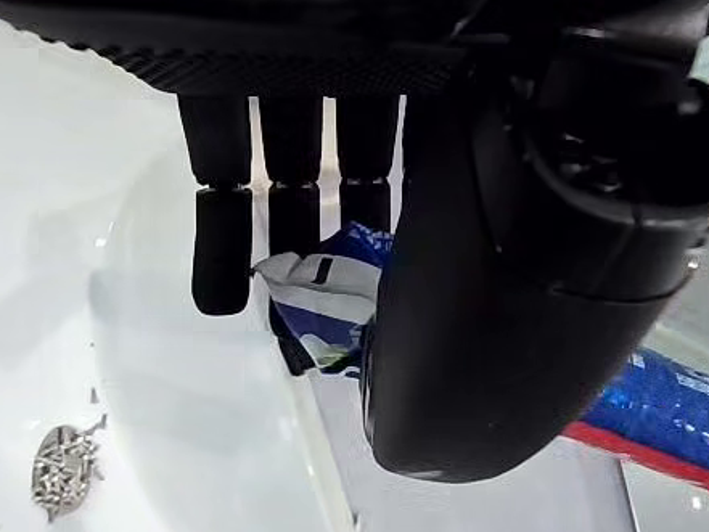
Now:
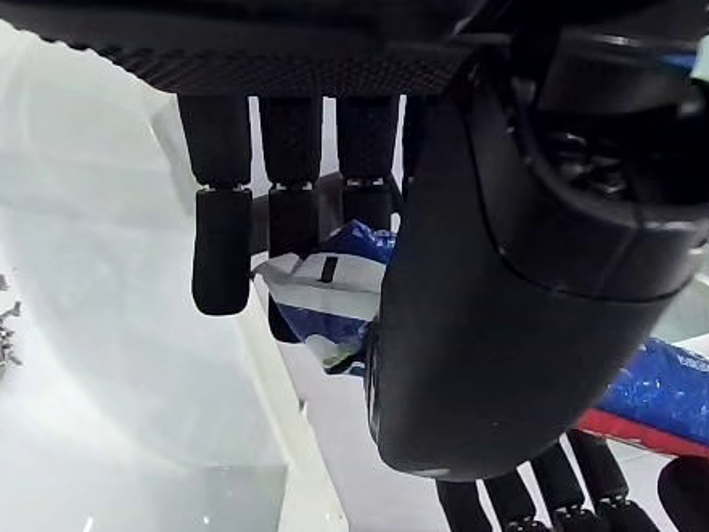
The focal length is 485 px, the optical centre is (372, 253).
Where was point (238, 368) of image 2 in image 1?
[304, 485]
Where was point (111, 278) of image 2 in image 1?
[190, 391]
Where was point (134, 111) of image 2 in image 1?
hidden
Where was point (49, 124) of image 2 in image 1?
[148, 246]
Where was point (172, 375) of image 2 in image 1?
[240, 490]
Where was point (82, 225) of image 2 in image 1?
[169, 339]
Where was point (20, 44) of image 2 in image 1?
[134, 179]
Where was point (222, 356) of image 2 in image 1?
[289, 471]
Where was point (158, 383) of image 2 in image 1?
[225, 498]
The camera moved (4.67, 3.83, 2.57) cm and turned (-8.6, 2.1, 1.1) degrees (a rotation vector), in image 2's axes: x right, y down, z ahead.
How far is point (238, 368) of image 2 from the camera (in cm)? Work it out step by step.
In image 1: (304, 485)
Lens distortion: small
With the camera's turn undone = (304, 485) rotated by (8.6, -2.1, -1.1) degrees = (294, 403)
Shift in x = 294 − 238 = 56 px
Pixels from centre = 294 − 372 = -78 px
Depth = (focal length × move right − pixels from centre × move ahead) / shift = (485 × 4.67 − (-78) × 2.57) / 56 = (2264.95 − (-200.46)) / 56 = 2465.41 / 56 = 44.0 cm
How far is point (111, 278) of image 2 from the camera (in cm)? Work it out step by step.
In image 1: (190, 391)
Lens distortion: small
With the camera's turn undone = (190, 391) rotated by (8.6, -2.1, -1.1) degrees = (177, 320)
Shift in x = 177 − 111 = 66 px
Pixels from centre = 177 − 372 = -195 px
Depth = (focal length × move right − pixels from centre × move ahead) / shift = (485 × 4.67 − (-195) × 2.57) / 66 = (2264.95 − (-501.15)) / 66 = 2766.1 / 66 = 41.9 cm
